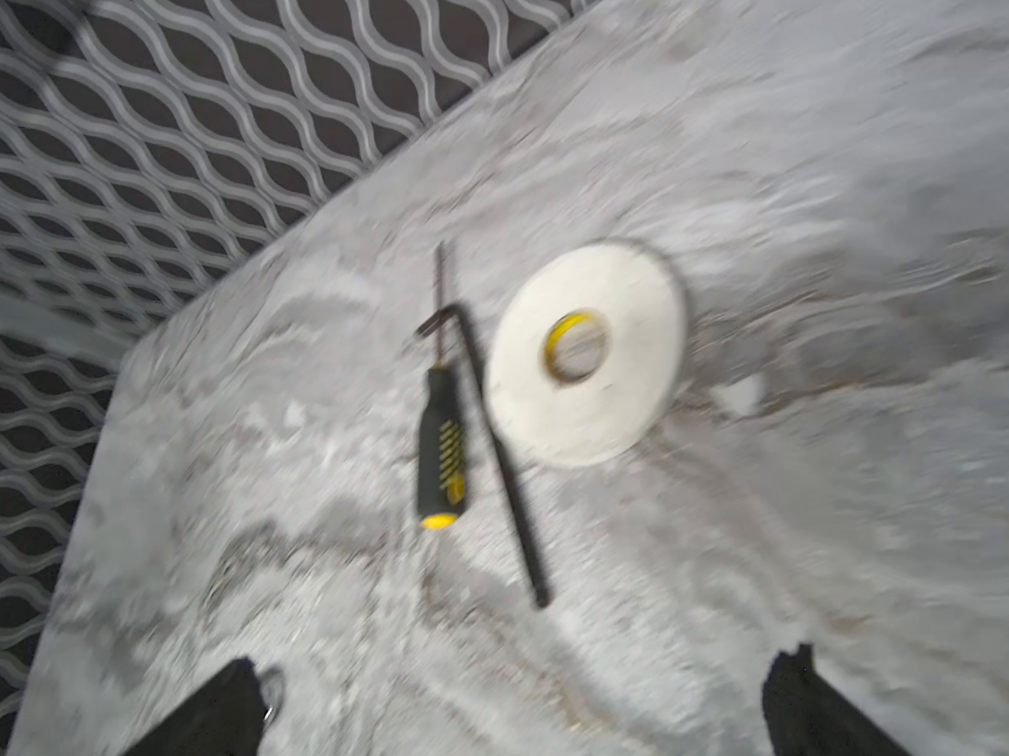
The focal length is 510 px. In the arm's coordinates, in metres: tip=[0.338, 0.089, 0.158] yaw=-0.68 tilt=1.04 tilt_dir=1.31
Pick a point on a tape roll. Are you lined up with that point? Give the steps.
Tape roll: pixel (593, 326)
Spot straight below the gripper: (718, 669)
Gap right in the picture ≈ -0.037 m
Gap up in the picture ≈ 0.158 m
Picture right, in the arm's axes = (cos(yaw), sin(yaw)) = (cos(-0.68), sin(-0.68)) = (0.778, -0.629)
Picture up, in the arm's axes = (-sin(yaw), cos(yaw)) = (0.629, 0.778)
Move = gap right * picture right + gap up * picture up = -0.037 * (0.778, -0.629) + 0.158 * (0.629, 0.778) = (0.071, 0.146) m
Goal = tip + move = (0.338, 0.089) + (0.071, 0.146) = (0.409, 0.235) m
Distance to move = sqrt(0.071^2 + 0.146^2) = 0.162 m
Lined up (within 0.02 m)? 0.162 >= 0.02, so no
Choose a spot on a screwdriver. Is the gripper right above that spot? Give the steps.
Screwdriver: pixel (440, 432)
Spot straight below the gripper: (718, 669)
Gap right in the picture ≈ -0.132 m
Gap up in the picture ≈ 0.117 m
Picture right, in the arm's axes = (cos(yaw), sin(yaw)) = (cos(-0.68), sin(-0.68)) = (0.778, -0.629)
Picture up, in the arm's axes = (-sin(yaw), cos(yaw)) = (0.629, 0.778)
Move = gap right * picture right + gap up * picture up = -0.132 * (0.778, -0.629) + 0.117 * (0.629, 0.778) = (-0.029, 0.174) m
Goal = tip + move = (0.338, 0.089) + (-0.029, 0.174) = (0.309, 0.263) m
Distance to move = sqrt((-0.029)^2 + 0.174^2) = 0.176 m
Lined up (within 0.02 m)? 0.176 >= 0.02, so no
